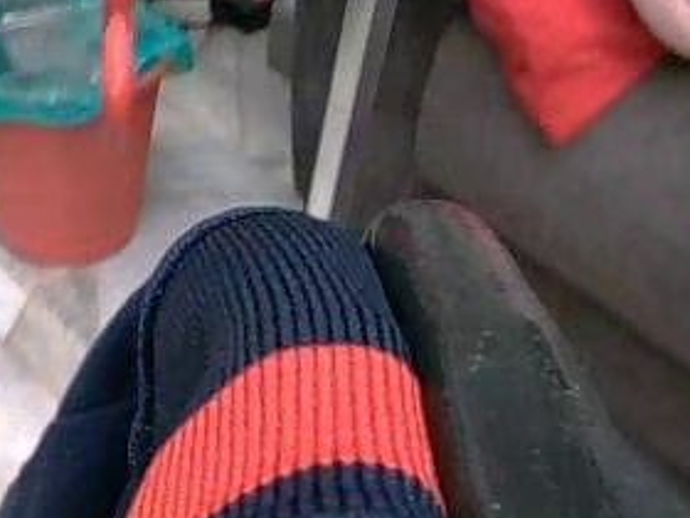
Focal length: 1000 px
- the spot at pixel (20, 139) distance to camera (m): 1.067
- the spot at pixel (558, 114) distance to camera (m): 0.907
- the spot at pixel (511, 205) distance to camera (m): 0.991
